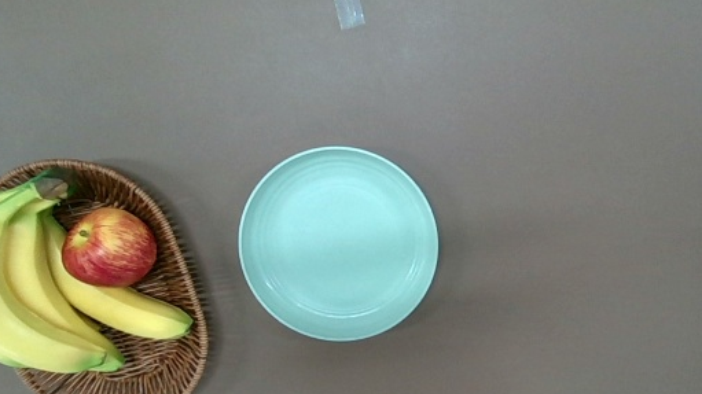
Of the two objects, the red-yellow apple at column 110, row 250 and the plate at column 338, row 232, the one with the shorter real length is the red-yellow apple.
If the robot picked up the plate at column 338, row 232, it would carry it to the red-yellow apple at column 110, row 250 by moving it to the left in the frame.
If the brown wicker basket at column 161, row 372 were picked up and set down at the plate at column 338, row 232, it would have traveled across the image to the right.
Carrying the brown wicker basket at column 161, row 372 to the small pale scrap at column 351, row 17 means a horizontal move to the right in the frame.
